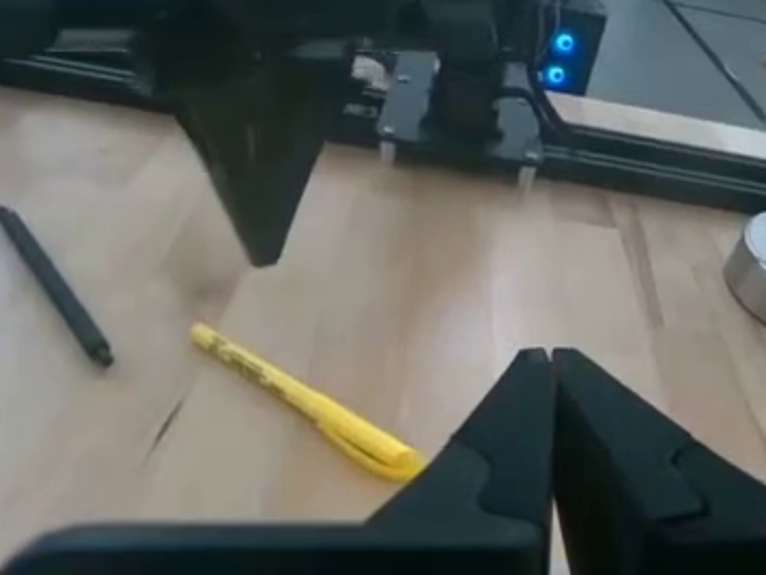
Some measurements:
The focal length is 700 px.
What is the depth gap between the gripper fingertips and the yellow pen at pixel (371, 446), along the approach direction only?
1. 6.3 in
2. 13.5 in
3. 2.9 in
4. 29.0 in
1.
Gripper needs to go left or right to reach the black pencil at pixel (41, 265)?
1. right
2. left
2.
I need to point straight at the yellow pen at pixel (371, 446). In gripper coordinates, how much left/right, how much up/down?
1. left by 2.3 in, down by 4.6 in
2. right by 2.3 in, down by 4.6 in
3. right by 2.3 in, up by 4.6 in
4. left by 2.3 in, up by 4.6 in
1.
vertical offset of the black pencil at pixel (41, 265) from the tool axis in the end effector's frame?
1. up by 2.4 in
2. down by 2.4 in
2.
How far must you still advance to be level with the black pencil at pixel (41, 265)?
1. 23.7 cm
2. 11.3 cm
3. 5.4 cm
1.
